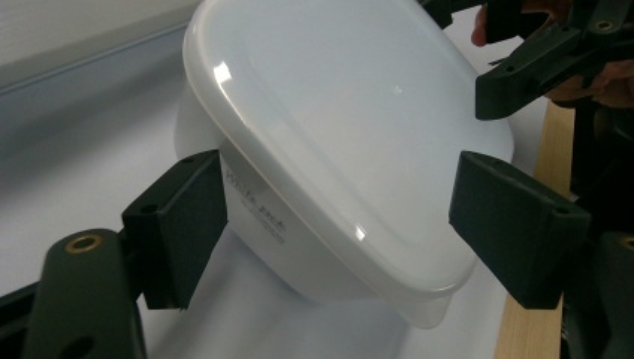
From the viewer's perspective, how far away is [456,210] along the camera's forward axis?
3.84 inches

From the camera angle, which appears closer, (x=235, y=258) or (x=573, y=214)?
(x=573, y=214)

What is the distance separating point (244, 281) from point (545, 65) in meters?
0.146

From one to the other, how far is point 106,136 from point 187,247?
9.2 cm

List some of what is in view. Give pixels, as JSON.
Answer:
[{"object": "container", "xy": [337, 150]}]

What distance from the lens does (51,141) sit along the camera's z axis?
13.1 centimetres

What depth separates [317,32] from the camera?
11.5 cm

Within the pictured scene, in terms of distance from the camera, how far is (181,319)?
0.385 ft

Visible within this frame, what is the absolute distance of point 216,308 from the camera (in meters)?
0.123

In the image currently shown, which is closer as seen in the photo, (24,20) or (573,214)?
(573,214)

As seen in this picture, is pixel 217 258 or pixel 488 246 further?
pixel 217 258

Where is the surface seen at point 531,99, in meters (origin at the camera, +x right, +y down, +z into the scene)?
(0.087, -0.033, 0.131)

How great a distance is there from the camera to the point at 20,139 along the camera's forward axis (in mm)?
126

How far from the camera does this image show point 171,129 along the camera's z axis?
6.09 inches

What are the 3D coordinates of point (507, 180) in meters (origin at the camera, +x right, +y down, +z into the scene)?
(0.047, 0.000, 0.080)

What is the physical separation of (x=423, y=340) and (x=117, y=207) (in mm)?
145

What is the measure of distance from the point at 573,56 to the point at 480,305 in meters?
0.126

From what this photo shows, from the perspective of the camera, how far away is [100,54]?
0.506 ft
